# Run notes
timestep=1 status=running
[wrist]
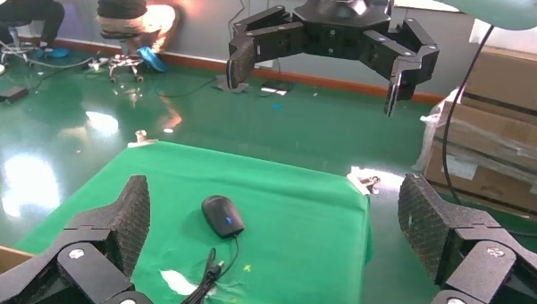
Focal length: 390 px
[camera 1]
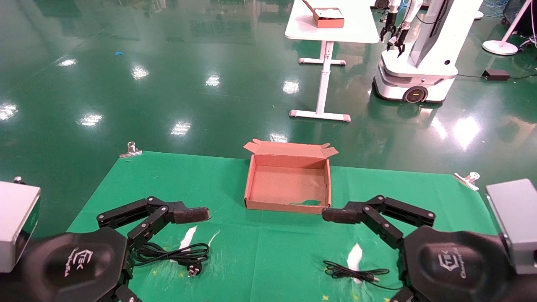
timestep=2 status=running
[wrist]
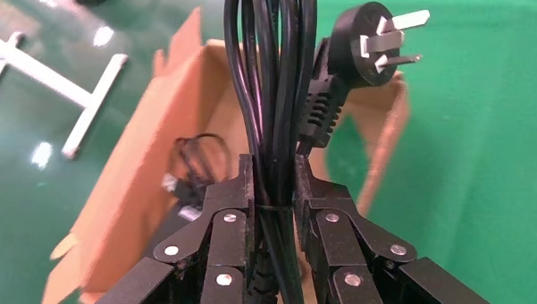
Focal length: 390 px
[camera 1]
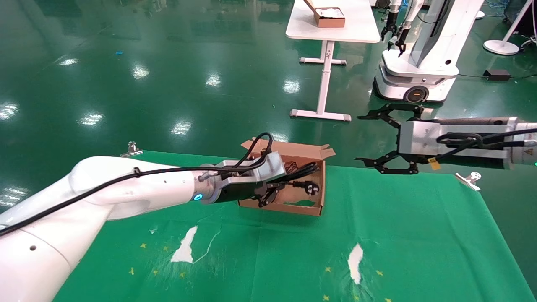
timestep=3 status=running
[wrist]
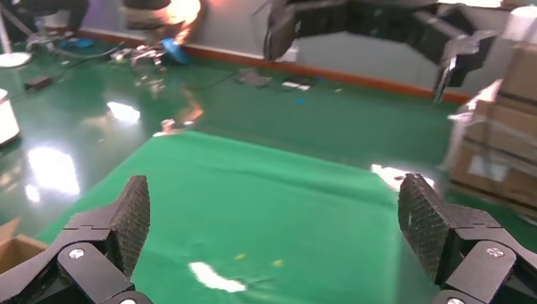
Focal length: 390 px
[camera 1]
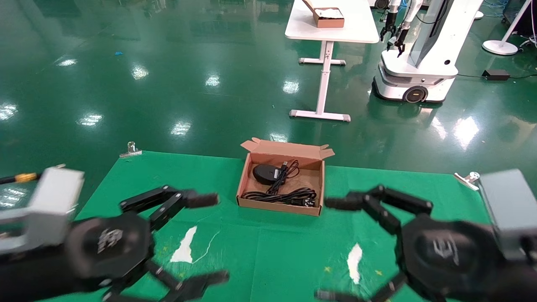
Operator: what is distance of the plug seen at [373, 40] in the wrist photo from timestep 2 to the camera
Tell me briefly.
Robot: Approximately 0.20 m.
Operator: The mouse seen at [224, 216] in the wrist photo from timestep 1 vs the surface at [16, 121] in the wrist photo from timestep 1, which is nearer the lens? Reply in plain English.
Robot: Closer: the mouse seen at [224, 216] in the wrist photo from timestep 1
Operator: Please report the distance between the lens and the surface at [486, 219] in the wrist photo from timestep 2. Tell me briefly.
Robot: About 0.25 m from the camera.
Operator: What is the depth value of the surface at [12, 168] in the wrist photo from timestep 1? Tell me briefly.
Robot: Looks like 1.95 m.
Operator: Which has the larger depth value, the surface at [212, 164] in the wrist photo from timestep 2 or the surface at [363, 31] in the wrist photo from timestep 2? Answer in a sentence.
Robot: The surface at [212, 164] in the wrist photo from timestep 2, it's more distant.
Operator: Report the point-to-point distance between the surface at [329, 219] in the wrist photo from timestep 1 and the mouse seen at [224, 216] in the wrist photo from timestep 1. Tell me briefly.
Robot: 0.21 m or so.
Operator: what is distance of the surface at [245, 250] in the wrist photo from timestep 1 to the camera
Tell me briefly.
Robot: Maybe 0.69 m.
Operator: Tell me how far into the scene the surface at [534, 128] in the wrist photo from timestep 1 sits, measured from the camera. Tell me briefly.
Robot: Around 1.63 m.
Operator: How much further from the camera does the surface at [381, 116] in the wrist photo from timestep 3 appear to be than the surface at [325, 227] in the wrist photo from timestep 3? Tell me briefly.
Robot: Around 1.91 m, I think.
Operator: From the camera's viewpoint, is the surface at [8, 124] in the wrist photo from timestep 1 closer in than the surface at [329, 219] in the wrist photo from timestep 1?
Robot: No
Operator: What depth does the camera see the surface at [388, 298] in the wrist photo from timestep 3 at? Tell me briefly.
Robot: About 0.59 m.
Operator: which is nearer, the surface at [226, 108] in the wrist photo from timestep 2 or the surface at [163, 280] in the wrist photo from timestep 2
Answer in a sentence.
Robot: I'd say the surface at [163, 280] in the wrist photo from timestep 2.
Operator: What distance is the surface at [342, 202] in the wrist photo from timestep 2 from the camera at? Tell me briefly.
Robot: Approximately 0.13 m.
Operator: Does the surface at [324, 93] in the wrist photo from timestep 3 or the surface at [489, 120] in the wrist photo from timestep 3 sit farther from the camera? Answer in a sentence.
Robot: The surface at [324, 93] in the wrist photo from timestep 3 is the more distant one.
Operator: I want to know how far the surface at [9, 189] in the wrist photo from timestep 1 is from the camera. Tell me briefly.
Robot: 1.81 m from the camera.
